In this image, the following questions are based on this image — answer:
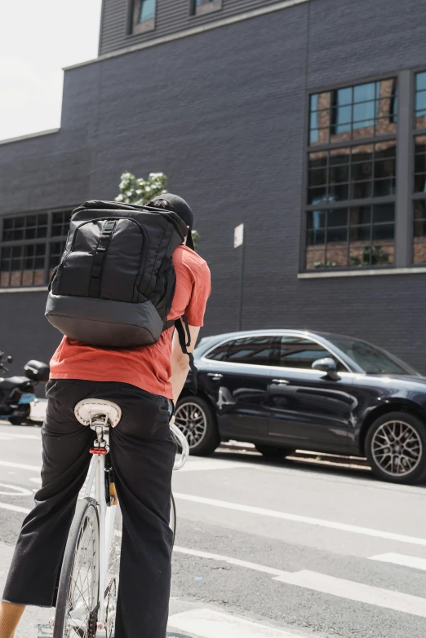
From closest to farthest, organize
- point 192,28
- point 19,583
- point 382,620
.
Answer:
point 19,583 → point 382,620 → point 192,28

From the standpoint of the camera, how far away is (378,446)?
28.3 feet

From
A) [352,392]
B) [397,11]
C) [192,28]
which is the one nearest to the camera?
[352,392]

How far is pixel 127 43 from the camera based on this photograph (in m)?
23.2

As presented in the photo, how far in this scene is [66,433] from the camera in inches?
103

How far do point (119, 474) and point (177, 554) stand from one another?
2675 mm

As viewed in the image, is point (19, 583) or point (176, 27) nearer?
point (19, 583)

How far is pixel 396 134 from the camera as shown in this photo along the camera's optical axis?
17.2 meters

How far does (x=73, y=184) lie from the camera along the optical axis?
24.0 meters

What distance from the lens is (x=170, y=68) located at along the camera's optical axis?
21656 millimetres

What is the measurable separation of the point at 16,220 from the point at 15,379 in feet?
37.3

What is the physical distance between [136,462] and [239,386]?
7.30 m

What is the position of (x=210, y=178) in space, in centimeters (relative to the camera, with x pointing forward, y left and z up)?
(2028, 5, 368)

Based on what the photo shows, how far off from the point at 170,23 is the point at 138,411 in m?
21.7

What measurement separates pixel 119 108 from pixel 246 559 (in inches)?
777

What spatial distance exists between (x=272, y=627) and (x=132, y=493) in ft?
4.88

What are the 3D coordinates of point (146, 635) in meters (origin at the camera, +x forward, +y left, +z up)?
(2.43, 0.21, -0.99)

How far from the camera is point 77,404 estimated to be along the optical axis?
2.50 meters

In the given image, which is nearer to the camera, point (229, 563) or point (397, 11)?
point (229, 563)

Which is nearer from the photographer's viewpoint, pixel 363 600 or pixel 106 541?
pixel 106 541

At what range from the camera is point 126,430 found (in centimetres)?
251

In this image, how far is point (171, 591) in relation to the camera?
4.18 m

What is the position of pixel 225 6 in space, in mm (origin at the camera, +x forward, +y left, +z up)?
(21016, -342, 8444)
